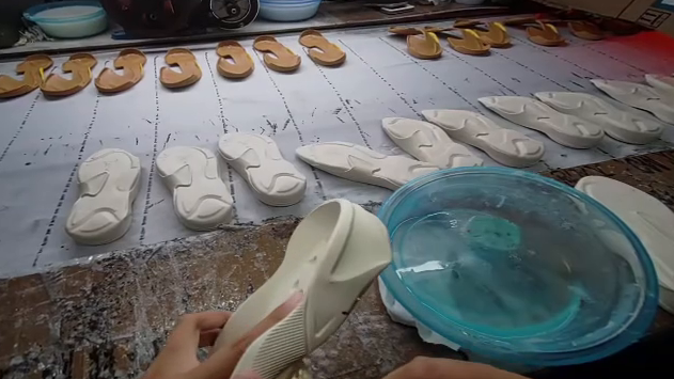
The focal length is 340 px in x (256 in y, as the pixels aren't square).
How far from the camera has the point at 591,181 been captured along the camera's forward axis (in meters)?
0.56

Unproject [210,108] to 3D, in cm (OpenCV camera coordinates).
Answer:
(-26.2, -22.3, 66.3)

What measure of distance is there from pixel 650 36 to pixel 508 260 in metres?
1.23

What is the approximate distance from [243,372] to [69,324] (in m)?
0.28

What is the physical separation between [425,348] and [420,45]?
3.165ft

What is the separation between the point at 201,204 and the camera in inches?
16.81

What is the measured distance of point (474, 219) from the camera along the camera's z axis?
436mm

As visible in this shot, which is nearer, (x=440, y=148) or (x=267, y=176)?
(x=267, y=176)

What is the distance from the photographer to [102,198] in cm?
42.1

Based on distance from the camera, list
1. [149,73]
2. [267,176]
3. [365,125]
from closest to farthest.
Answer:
[267,176], [365,125], [149,73]

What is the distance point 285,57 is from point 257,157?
52.0 cm

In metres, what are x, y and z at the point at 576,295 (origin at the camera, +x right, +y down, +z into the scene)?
(0.221, 0.133, 0.381)

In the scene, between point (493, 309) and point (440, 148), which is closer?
point (493, 309)

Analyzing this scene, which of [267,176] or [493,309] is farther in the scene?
[267,176]

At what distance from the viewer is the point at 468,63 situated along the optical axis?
95.5 cm

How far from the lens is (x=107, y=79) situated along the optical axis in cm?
69.6

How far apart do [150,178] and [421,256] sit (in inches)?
16.17

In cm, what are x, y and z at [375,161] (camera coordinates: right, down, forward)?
(5.5, -5.9, 55.0)

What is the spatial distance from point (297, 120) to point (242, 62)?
345 millimetres

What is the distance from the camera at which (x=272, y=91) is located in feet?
2.44

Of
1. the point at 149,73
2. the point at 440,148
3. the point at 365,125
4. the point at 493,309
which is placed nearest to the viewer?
the point at 493,309

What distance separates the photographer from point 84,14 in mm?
840

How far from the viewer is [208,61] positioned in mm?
820
